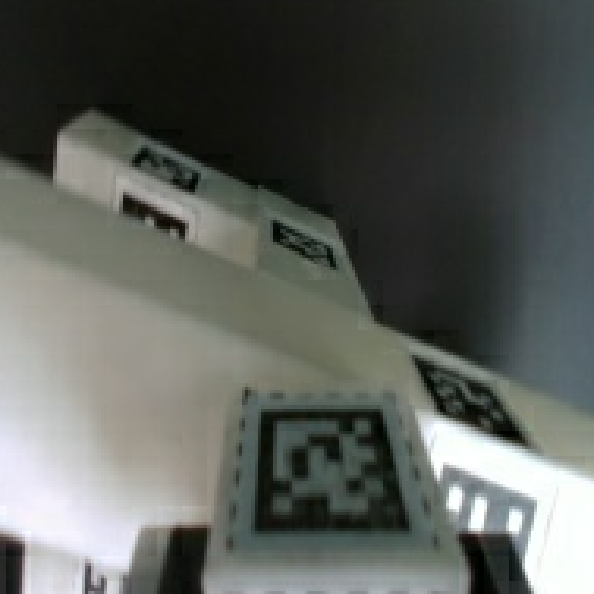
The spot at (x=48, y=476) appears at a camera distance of 0.094 meters.
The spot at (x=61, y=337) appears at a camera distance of 0.091 meters.
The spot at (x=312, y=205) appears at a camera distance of 0.187 meters.
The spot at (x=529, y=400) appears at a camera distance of 0.116 meters.
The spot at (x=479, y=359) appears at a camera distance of 0.201 meters.
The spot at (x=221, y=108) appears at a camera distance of 0.179 meters.
